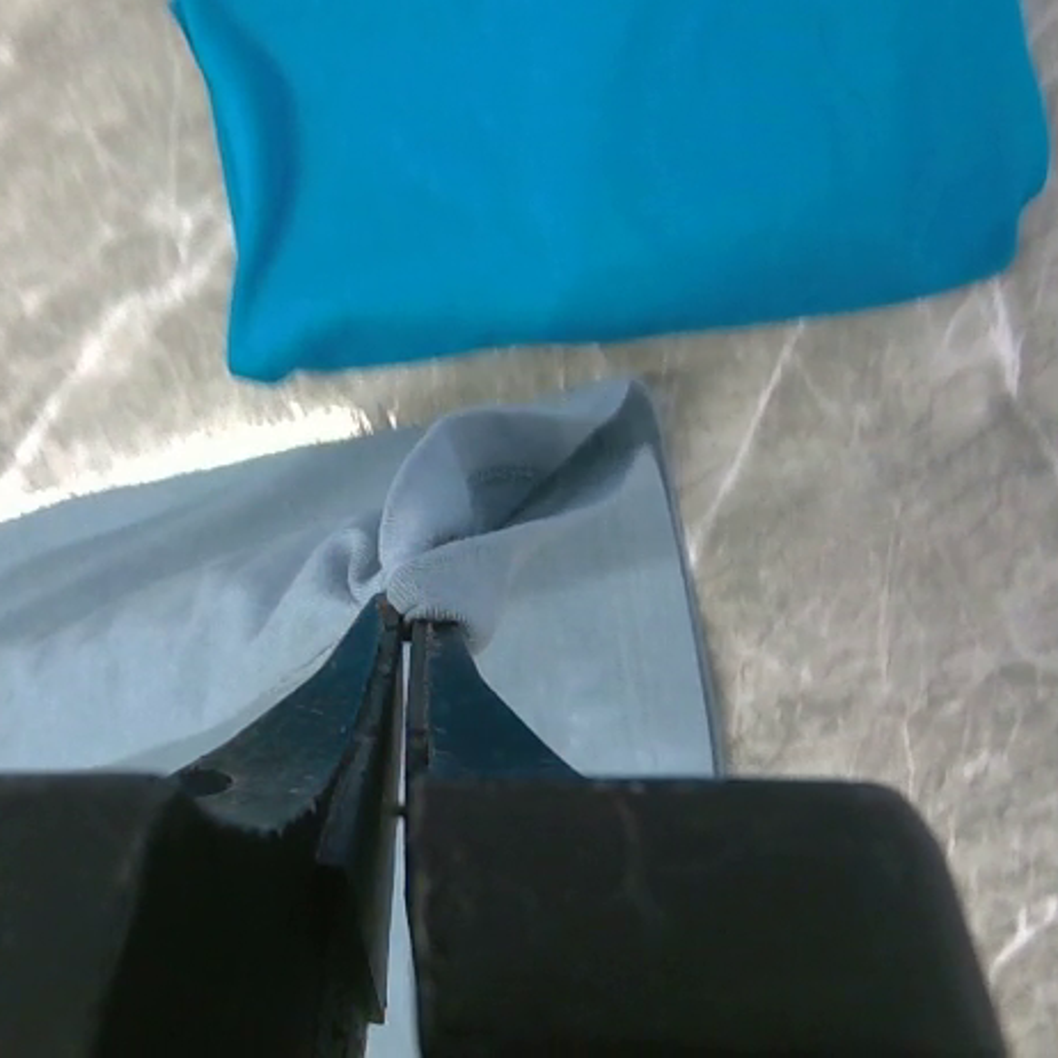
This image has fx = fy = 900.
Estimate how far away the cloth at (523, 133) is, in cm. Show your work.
Actual span ≈ 20.0 cm
Endpoints: (224, 168), (1034, 74)
Apparent span = sqrt((1034 - 224)^2 + (168 - 74)^2) = 815 px
Distance from the camera = focal length * actual span / apparent span = 900 * 20.0 / 815 = 22.1 cm
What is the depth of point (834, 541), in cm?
25.9
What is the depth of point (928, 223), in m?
0.217
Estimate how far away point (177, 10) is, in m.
0.245
